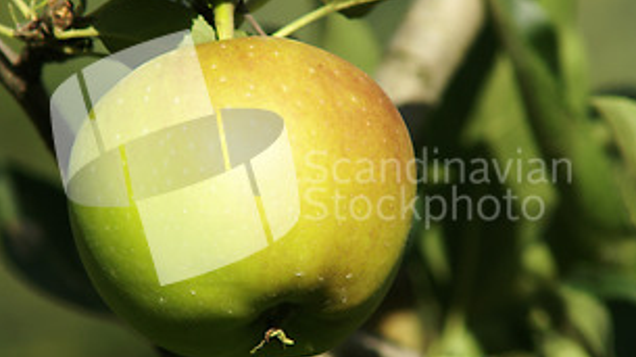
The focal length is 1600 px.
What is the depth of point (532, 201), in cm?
52.0
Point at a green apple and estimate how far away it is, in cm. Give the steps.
Position in the image: (242, 197)
Edge pixels: (71, 213), (413, 184)
Apparent size = √((413 - 71)² + (213 - 184)²) = 343 px
Actual size ≈ 7.0 cm
Depth = focal length · actual size / apparent size = 1600 · 7.0 / 343 = 32.7 cm
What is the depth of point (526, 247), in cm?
53.3
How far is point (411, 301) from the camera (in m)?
0.54
